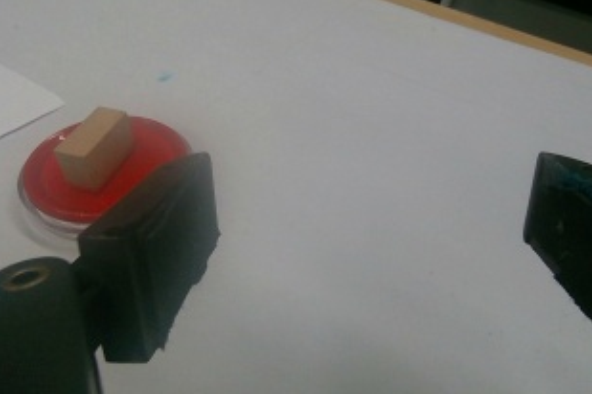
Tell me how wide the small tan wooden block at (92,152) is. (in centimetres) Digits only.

2.6

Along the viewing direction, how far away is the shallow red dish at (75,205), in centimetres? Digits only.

18.8

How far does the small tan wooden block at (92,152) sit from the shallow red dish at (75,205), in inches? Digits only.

1.1

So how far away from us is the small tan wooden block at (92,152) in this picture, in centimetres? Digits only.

18.4

